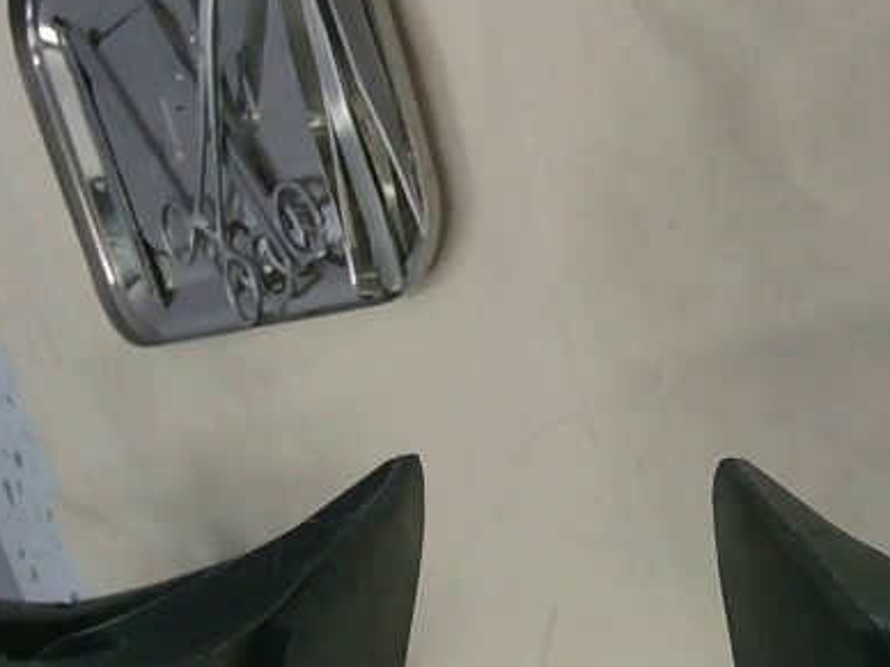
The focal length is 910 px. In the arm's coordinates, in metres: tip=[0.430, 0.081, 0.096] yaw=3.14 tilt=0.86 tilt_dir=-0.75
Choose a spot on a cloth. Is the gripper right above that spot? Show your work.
Cloth: at (845, 129)
Where the gripper would land: (795, 363)
Offset right in the image ≈ 0.008 m
Offset up in the image ≈ 0.053 m
Image right, in the arm's axes = (cos(yaw), sin(yaw)) = (cos(3.14), sin(3.14)) = (-1.000, 0.002)
Image up, in the arm's axes = (-sin(yaw), cos(yaw)) = (-0.002, -1.000)
Move = offset right * image right + offset up * image up = 0.008 * (-1.000, 0.002) + 0.053 * (-0.002, -1.000) = (-0.008, -0.053) m
Target = tip + move = (0.430, 0.081) + (-0.008, -0.053) = (0.422, 0.028) m
Distance to move = sqrt((-0.008)^2 + (-0.053)^2) = 0.054 m
Lined up (within 0.02 m)? 0.054 >= 0.02, so no
